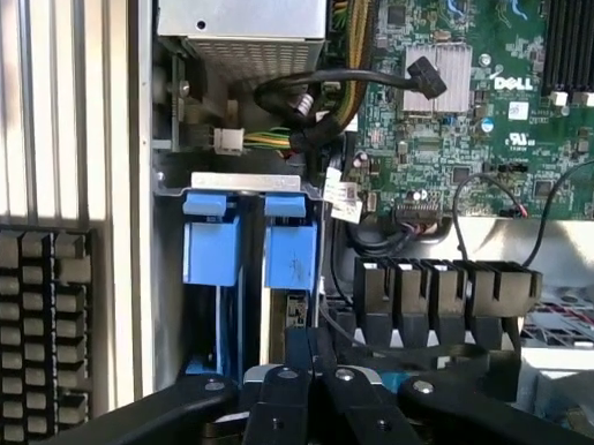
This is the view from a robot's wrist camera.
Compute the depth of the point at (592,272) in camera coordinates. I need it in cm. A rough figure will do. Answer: 36
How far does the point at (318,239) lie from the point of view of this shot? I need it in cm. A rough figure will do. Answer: 19
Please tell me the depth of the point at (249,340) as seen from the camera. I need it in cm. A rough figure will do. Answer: 23
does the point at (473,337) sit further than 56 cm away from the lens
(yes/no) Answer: No
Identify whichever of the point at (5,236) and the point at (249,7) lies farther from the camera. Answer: point at (5,236)
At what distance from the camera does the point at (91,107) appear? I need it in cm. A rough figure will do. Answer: 33
